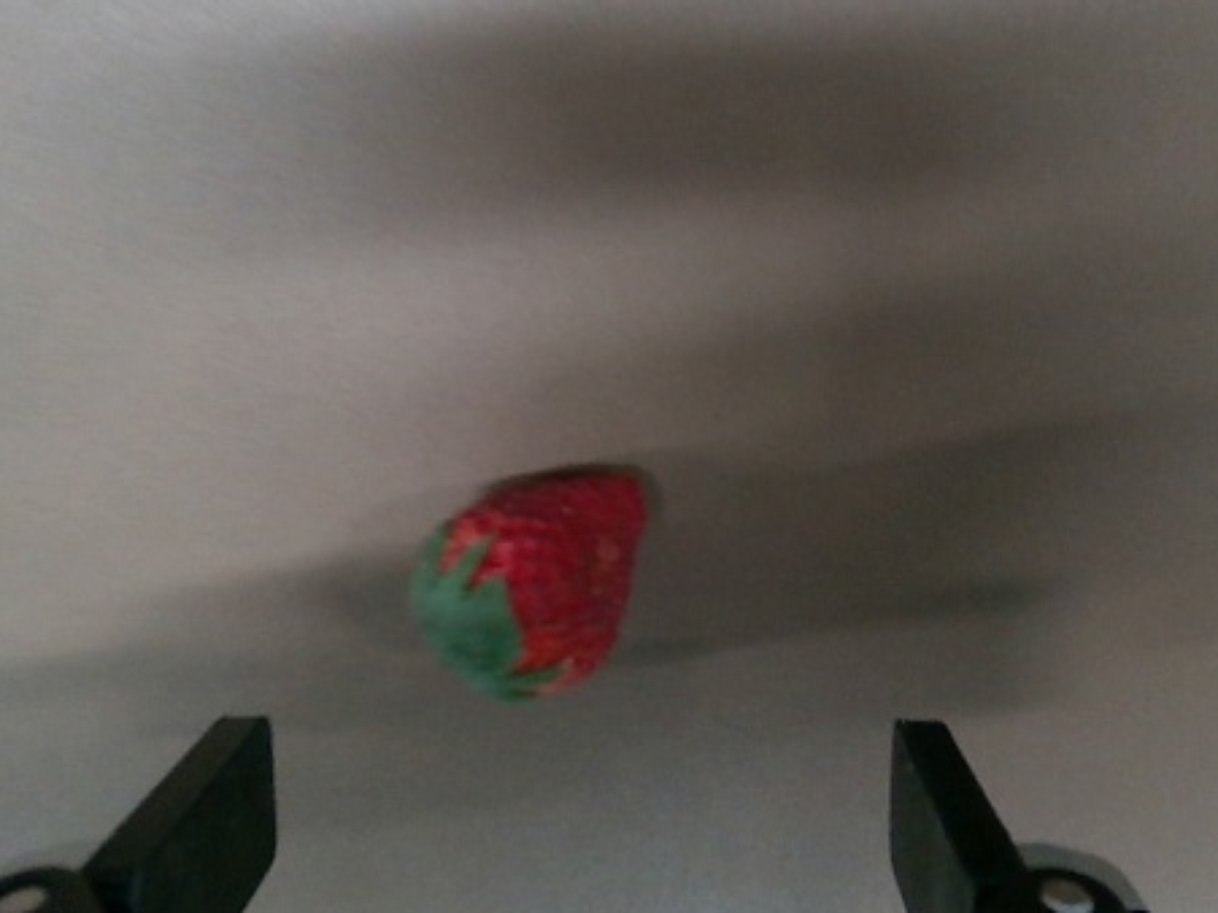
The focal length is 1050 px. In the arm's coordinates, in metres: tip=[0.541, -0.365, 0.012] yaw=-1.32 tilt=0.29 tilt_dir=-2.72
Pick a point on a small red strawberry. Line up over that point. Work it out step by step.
Small red strawberry: at (519, 592)
Going straight down, the gripper lands at: (585, 665)
Gap right in the image ≈ -0.007 m
Gap up in the image ≈ 0.032 m
Image right, in the arm's axes = (cos(yaw), sin(yaw)) = (cos(-1.32), sin(-1.32)) = (0.248, -0.969)
Image up, in the arm's axes = (-sin(yaw), cos(yaw)) = (0.969, 0.248)
Move = gap right · image right + gap up · image up = -0.007 · (0.248, -0.969) + 0.032 · (0.969, 0.248) = (0.029, 0.015) m
Target = tip + move = (0.541, -0.365) + (0.029, 0.015) = (0.570, -0.350) m
Length of the move = √(0.029² + 0.015²) = 0.033 m
Lined up before the move (within 0.02 m)? 0.033 ≥ 0.02, so no
